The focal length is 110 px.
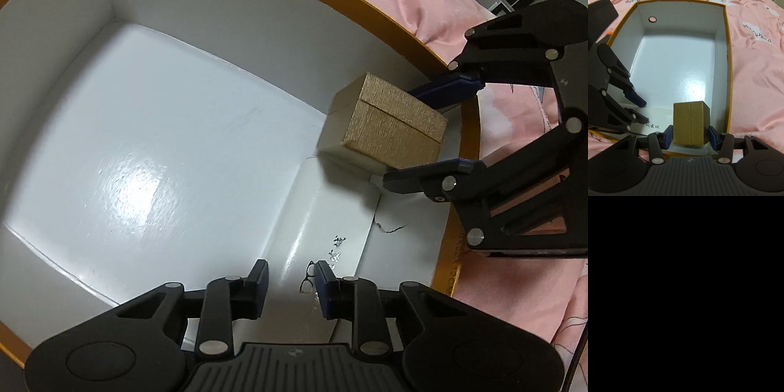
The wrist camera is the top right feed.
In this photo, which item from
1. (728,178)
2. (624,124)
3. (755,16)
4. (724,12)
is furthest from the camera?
(755,16)

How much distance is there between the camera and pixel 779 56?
26.0 centimetres

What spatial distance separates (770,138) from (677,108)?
6.20 inches

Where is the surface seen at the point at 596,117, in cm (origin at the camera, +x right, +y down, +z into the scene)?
(-9.0, 1.9, 8.6)

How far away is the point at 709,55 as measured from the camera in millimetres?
277

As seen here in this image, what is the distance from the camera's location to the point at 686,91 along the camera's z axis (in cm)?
25.3

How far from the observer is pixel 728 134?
9.4 cm

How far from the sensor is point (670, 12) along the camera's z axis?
0.23m

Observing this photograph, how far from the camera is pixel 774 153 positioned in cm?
4.9

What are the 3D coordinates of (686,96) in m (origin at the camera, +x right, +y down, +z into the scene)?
(0.002, -0.003, 0.250)

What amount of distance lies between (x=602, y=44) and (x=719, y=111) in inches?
8.52

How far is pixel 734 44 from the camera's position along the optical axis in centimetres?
29.3

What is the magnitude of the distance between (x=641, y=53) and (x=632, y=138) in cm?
26.3

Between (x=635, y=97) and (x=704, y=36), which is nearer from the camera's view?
(x=635, y=97)

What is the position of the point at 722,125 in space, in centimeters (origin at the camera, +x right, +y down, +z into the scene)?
(5.1, 3.8, 15.1)

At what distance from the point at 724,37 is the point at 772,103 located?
0.523ft

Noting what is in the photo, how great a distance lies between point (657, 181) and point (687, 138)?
0.277 ft

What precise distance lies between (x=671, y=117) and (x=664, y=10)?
0.26 m

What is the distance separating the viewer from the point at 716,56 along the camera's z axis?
0.26 metres

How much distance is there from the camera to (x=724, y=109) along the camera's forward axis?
0.15 meters

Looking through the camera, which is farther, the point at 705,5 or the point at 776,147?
the point at 705,5

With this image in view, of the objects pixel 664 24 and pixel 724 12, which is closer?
pixel 724 12

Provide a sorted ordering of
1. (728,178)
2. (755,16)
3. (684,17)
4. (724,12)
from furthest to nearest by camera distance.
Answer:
(755,16), (684,17), (724,12), (728,178)
